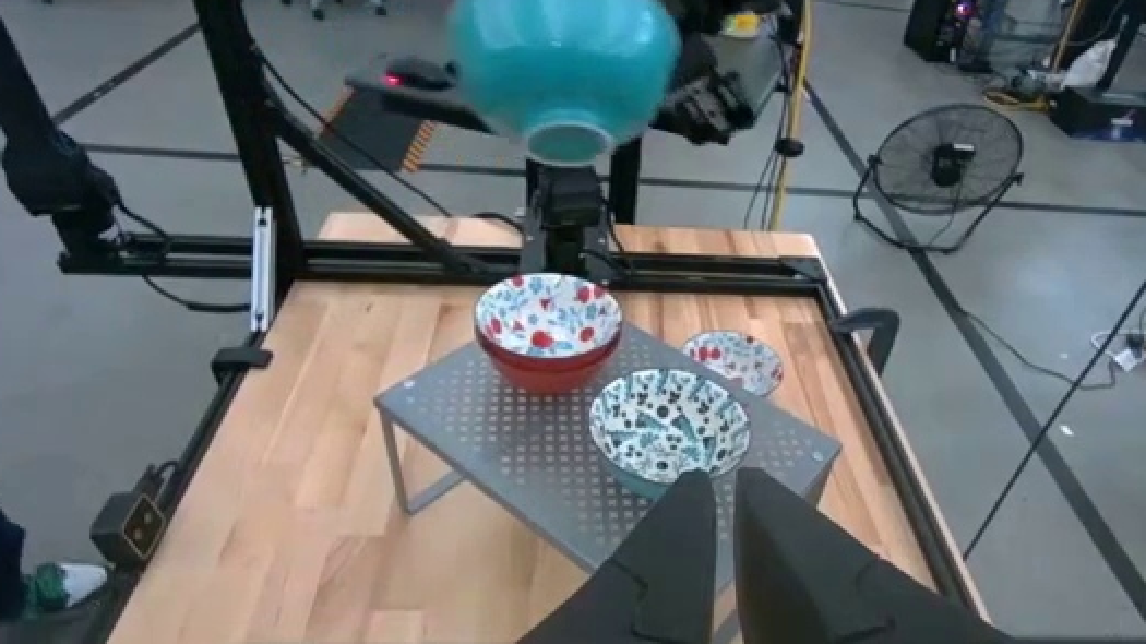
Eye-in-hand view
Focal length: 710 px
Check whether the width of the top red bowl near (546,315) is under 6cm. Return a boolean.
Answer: false
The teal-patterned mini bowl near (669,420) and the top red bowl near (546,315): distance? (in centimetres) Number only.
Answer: 16.0
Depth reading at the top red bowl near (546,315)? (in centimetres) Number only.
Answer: 58.9
